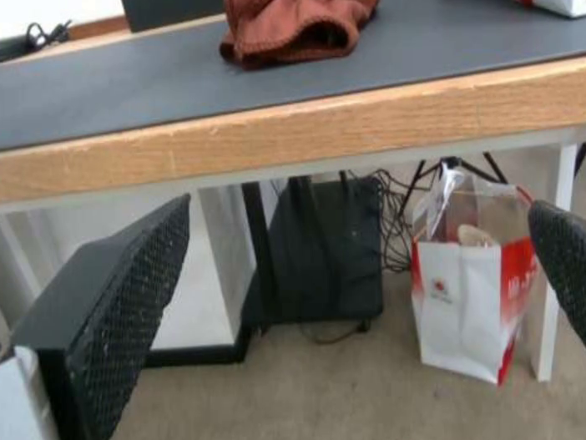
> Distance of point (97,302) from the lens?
0.079m.
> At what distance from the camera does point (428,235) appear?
1.019m.
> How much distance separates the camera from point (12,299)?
1.223m.
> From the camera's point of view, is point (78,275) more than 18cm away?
No.
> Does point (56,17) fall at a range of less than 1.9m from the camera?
Yes.
